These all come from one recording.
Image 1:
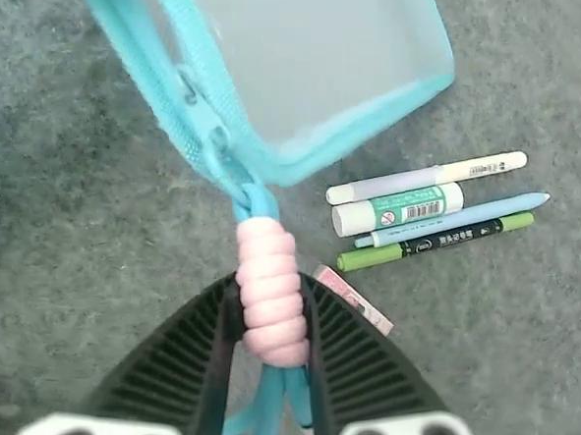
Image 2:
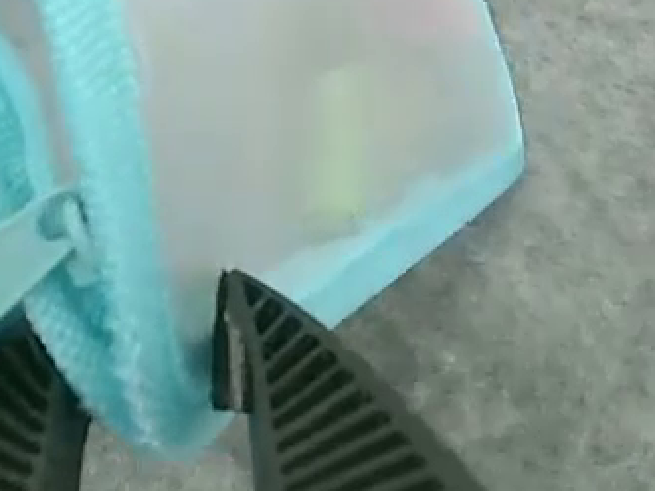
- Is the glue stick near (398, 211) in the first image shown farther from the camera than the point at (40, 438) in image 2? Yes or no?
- yes
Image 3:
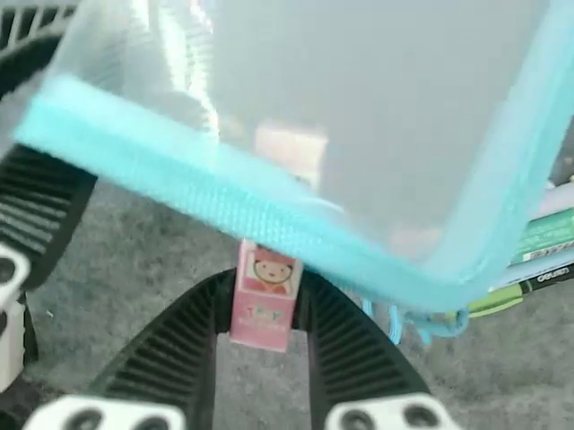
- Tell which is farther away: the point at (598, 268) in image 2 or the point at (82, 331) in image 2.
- the point at (598, 268) in image 2
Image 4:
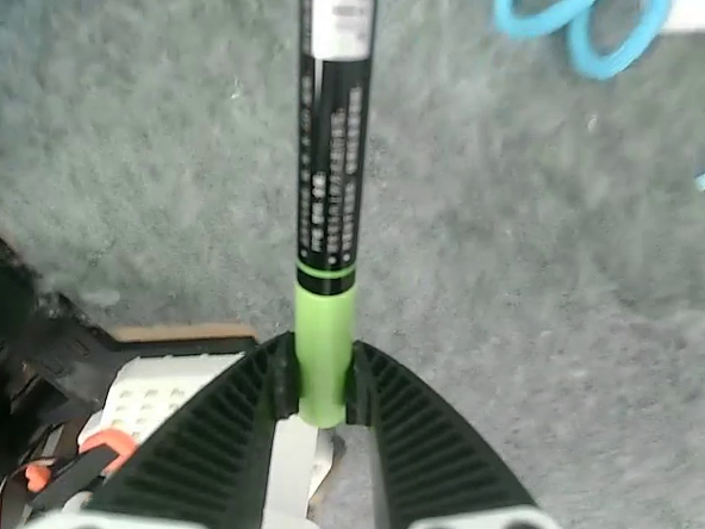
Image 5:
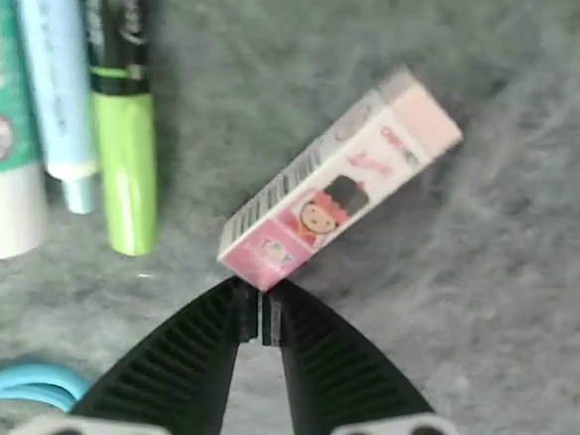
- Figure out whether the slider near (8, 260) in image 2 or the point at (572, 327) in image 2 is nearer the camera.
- the slider near (8, 260) in image 2
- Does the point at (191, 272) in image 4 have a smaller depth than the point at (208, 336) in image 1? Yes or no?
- no
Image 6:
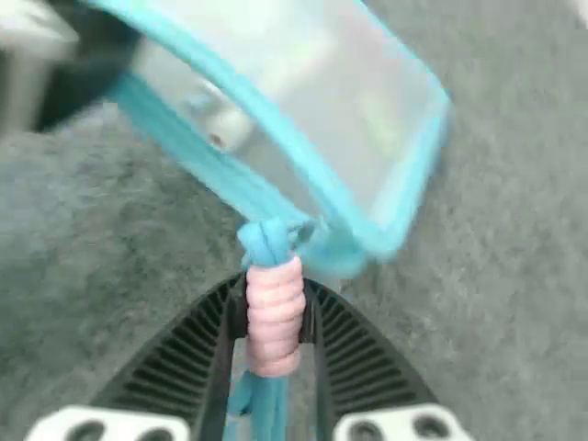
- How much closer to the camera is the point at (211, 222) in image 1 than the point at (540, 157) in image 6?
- 49 mm
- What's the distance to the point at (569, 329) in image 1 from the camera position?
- ~314 mm
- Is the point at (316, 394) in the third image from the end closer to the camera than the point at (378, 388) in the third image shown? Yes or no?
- no
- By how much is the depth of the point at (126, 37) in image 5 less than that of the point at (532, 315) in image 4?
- 110 mm
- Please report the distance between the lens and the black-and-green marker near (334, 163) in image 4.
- ~95 mm
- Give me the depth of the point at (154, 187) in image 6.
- ~240 mm
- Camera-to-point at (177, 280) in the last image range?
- ~229 mm
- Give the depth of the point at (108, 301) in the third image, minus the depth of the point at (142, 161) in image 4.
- 41 mm
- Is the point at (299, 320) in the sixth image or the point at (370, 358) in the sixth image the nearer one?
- the point at (370, 358) in the sixth image
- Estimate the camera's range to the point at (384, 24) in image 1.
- ~281 mm
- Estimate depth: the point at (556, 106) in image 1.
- ~311 mm
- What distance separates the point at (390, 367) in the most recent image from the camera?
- ~92 mm
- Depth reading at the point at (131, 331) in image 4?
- ~227 mm
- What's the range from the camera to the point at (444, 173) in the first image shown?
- ~285 mm
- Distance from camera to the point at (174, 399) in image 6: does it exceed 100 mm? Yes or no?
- no
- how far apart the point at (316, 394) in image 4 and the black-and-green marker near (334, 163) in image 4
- ~58 mm
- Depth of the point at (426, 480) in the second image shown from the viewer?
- ~95 mm
